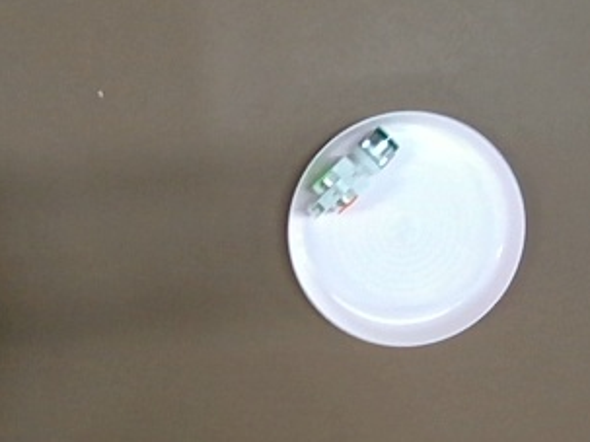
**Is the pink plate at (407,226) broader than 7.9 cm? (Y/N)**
Y

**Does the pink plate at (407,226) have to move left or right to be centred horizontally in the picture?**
left

